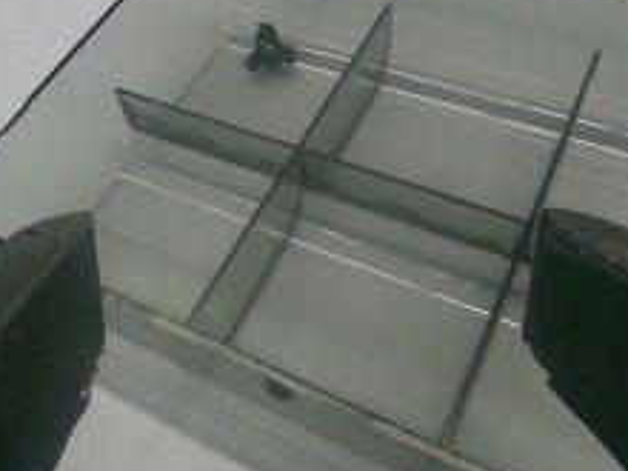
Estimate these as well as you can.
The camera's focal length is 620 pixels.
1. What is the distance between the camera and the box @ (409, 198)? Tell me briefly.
15.5 centimeters or so.
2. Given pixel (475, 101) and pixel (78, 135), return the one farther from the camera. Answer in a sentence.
The farther one is pixel (475, 101).
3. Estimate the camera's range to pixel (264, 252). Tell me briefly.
Looks like 16.0 centimeters.
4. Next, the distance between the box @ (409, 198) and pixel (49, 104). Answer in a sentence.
It's about 9.4 centimeters.
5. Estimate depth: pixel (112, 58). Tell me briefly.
Maybe 17.0 centimeters.
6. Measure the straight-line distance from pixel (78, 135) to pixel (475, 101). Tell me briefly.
Somewhere around 11.7 centimeters.
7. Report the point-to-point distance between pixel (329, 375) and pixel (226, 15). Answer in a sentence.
I'd say 13.2 centimeters.
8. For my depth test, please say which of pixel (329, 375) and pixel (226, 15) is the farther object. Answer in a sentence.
The farther one is pixel (226, 15).
